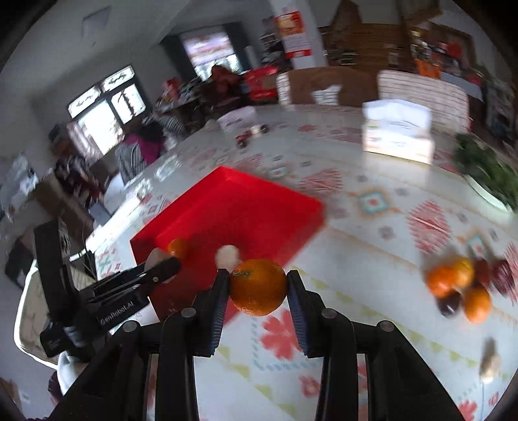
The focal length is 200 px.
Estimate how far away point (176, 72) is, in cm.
380.3
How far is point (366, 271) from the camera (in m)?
0.187
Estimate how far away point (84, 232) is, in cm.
186.9
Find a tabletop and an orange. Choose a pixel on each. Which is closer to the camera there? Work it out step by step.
Tabletop: pixel (372, 233), depth ≈ 21.4 cm
Orange: pixel (258, 287), depth ≈ 10.7 cm
Comparison: 10.7 < 21.4
Answer: orange
